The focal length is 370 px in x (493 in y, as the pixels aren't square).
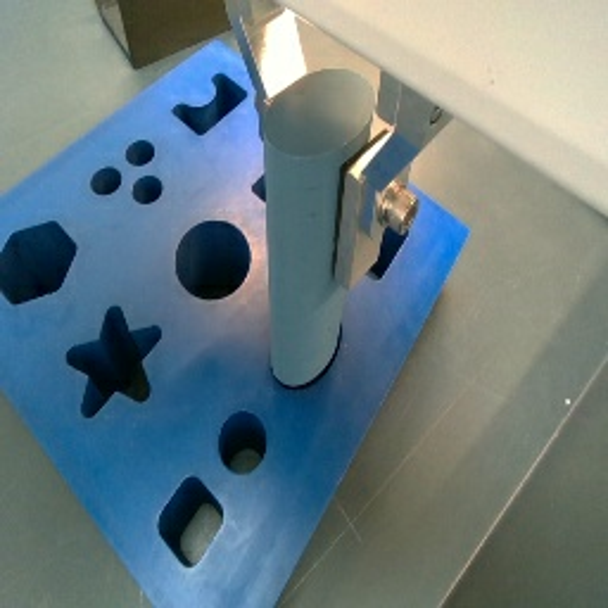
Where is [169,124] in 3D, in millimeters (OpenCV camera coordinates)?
(-88, -95, 256)

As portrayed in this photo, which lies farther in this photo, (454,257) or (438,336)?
(438,336)

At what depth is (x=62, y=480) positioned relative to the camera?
0.206 m

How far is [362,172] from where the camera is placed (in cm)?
10.6

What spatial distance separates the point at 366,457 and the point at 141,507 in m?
0.128

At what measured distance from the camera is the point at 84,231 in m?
0.214

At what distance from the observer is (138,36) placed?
0.341 meters

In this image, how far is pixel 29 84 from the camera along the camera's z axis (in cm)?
33.5

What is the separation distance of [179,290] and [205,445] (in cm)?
6.7

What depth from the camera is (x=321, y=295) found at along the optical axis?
5.52 inches

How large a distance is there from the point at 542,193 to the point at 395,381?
211mm

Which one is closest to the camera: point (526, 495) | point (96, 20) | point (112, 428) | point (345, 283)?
point (345, 283)

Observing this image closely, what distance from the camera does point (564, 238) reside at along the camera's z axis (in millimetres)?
312

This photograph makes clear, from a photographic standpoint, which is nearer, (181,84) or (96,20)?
(181,84)

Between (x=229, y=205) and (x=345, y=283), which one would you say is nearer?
(x=345, y=283)

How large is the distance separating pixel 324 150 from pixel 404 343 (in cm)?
12.1

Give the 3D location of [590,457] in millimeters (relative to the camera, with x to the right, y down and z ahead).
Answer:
(165, 64, 207)

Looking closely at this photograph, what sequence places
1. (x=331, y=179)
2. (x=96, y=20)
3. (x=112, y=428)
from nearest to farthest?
(x=331, y=179)
(x=112, y=428)
(x=96, y=20)

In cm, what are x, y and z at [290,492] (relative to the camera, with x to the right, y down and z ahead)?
(-0.3, 6.3, 16.7)

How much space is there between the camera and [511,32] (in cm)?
6.1

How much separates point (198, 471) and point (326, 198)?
11.1 centimetres

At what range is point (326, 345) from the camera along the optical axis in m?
0.166

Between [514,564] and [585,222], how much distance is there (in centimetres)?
24.8
